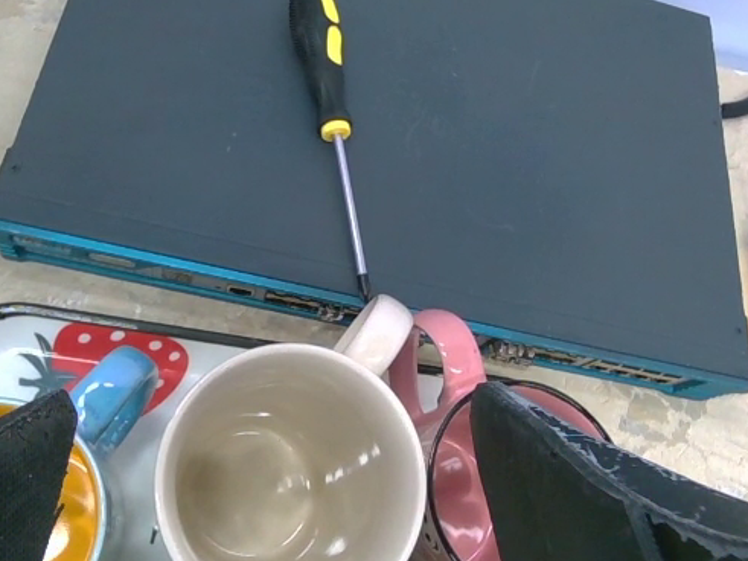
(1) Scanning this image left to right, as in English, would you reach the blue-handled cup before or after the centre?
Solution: Before.
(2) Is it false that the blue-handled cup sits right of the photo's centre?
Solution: Yes.
